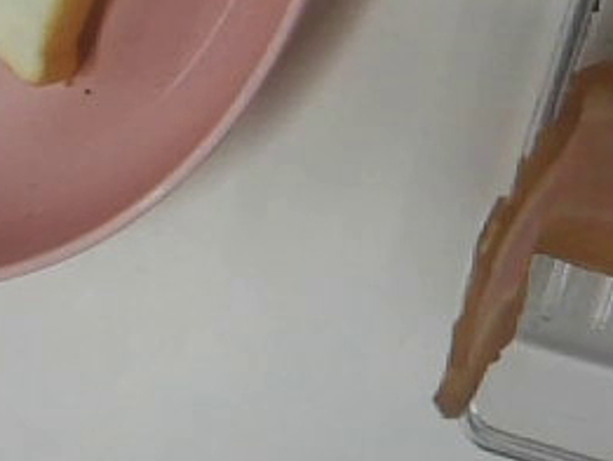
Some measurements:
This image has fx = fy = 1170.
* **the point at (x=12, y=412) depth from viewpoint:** 29.7 centimeters
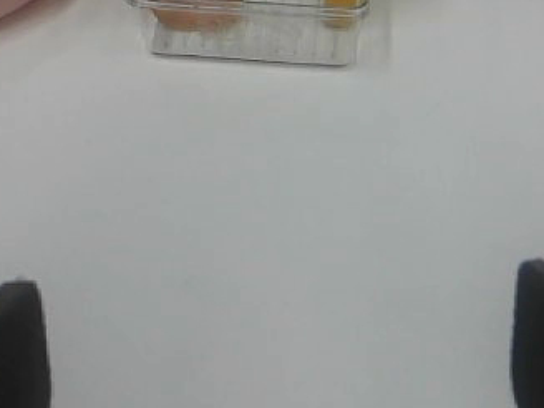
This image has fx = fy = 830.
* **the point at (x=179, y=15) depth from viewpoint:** 45.3 centimeters
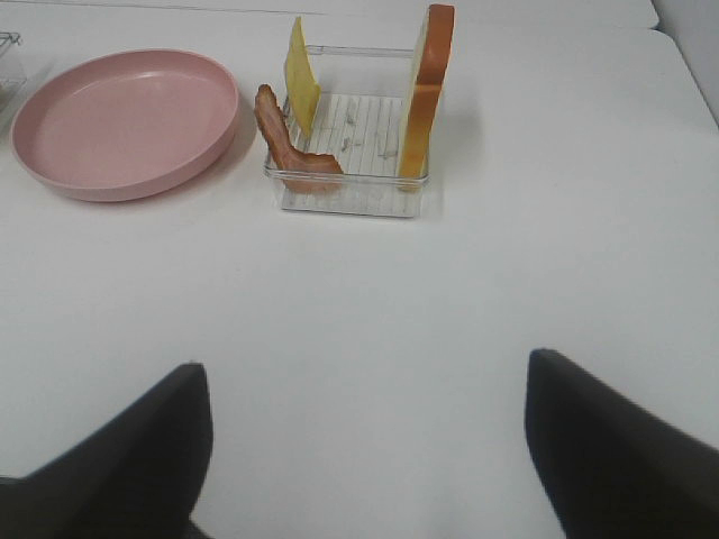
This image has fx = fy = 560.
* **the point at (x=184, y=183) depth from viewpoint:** 50.6 centimeters
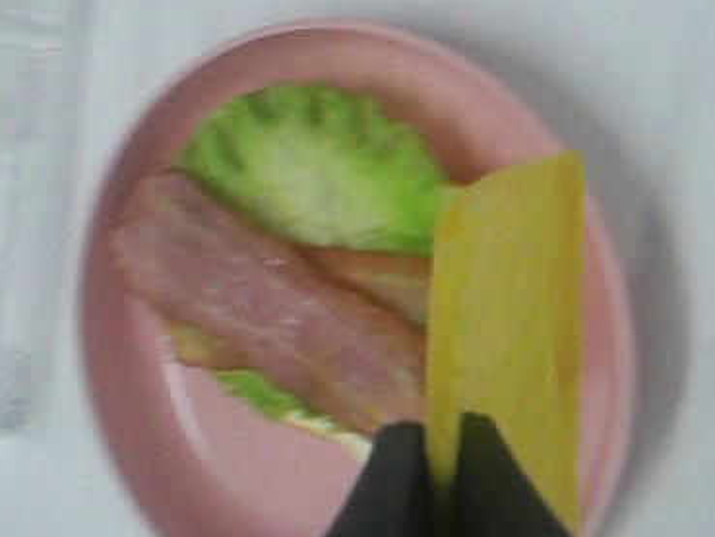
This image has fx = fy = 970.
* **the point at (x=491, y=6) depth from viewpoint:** 31.8 centimeters
